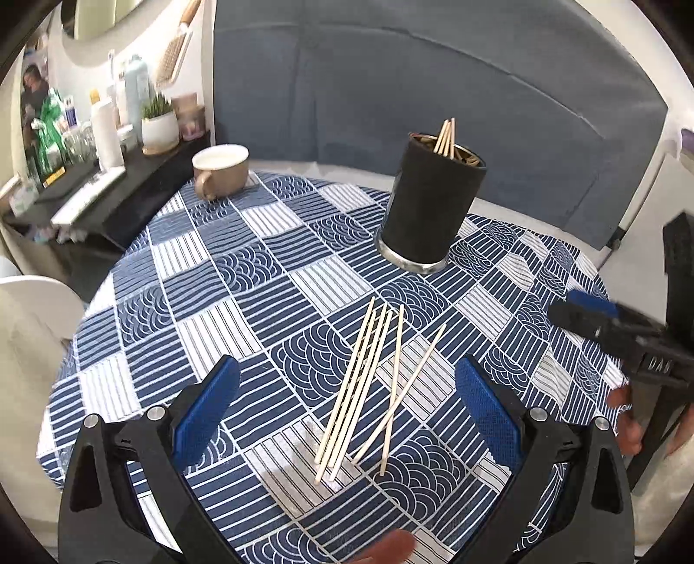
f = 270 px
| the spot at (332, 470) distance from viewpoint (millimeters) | 185 |
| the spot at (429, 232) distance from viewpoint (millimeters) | 319 |
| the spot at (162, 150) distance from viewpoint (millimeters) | 379 |
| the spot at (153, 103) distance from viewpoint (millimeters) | 316 |
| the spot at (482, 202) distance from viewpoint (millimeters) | 553 |
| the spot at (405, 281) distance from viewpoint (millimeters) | 345 |
